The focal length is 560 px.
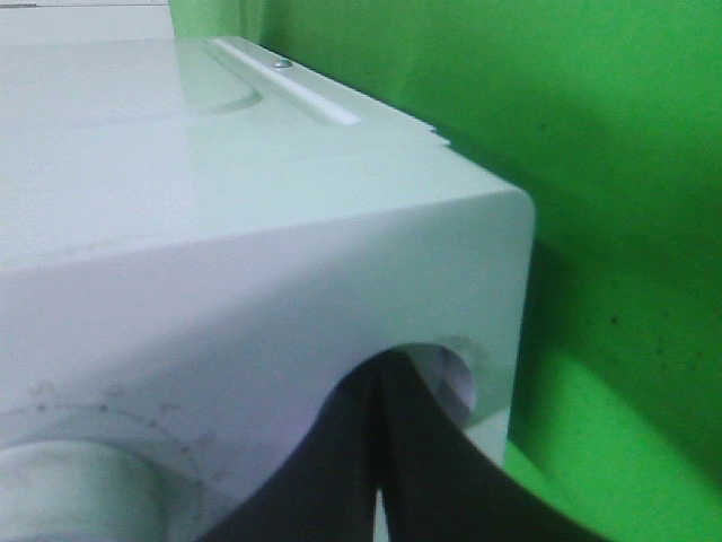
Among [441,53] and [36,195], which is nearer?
[36,195]

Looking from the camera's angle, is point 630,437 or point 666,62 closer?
point 666,62

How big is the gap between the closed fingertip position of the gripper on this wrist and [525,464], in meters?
0.06

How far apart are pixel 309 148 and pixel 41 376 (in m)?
0.07

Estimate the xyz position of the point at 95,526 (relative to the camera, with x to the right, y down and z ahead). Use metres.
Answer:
(-0.037, 0.038, 0.079)

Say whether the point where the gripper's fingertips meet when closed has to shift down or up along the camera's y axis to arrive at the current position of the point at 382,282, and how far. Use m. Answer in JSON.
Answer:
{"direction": "up", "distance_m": 0.025}

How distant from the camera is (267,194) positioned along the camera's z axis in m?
0.10

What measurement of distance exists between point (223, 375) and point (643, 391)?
0.08 m

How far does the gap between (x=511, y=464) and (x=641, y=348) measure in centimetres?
6.2

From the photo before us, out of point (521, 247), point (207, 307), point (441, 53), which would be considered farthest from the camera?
point (441, 53)

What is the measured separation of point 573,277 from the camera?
124 mm

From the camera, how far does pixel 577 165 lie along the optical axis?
11.6 centimetres

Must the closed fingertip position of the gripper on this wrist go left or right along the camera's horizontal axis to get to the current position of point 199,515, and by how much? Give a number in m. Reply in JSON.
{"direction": "left", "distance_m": 0.029}

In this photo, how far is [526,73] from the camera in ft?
0.41

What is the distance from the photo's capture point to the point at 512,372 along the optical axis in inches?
4.89

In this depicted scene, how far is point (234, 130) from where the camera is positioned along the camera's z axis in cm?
13.5

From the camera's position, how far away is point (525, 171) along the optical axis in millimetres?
131

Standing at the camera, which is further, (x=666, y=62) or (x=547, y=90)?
(x=547, y=90)

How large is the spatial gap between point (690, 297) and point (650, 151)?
1.03 inches

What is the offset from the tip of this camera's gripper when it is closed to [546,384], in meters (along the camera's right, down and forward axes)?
(0.044, 0.001, 0.017)

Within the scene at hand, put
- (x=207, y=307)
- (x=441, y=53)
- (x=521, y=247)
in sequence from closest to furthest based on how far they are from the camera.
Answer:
(x=207, y=307)
(x=521, y=247)
(x=441, y=53)

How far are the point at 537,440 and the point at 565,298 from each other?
4.1 cm

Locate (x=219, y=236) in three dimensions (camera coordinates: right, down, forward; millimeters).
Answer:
(-22, -2, 86)

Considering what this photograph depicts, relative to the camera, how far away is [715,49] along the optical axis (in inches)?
3.41

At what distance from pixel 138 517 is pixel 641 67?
10.9 cm

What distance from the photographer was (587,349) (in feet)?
0.40

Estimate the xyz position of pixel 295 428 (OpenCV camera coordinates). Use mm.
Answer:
(-12, 33, 103)
